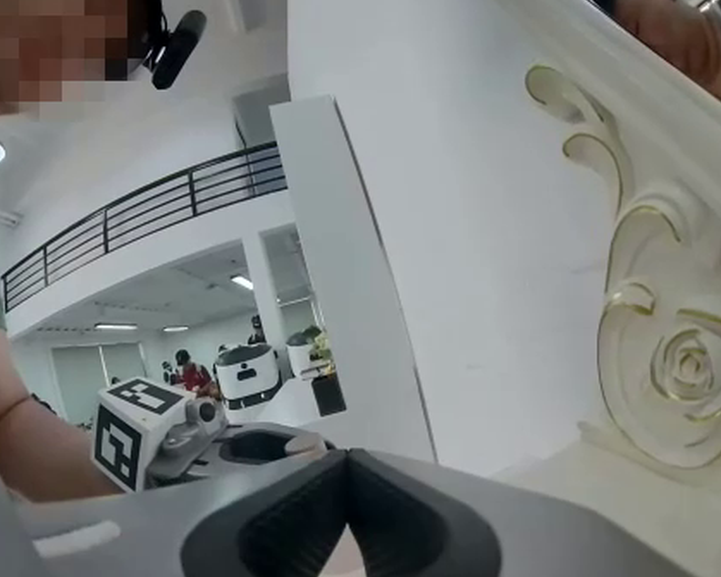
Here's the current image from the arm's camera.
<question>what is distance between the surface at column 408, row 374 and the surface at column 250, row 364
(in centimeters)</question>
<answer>163.3 cm</answer>
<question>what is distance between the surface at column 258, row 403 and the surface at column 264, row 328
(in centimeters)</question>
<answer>102.7 cm</answer>
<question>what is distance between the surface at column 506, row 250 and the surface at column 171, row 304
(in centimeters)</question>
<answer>562.4 cm</answer>
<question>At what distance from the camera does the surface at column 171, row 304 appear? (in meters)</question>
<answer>4.382 m</answer>
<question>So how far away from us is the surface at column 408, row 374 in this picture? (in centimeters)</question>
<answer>80.4 cm</answer>
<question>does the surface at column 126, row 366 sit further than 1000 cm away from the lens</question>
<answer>no</answer>
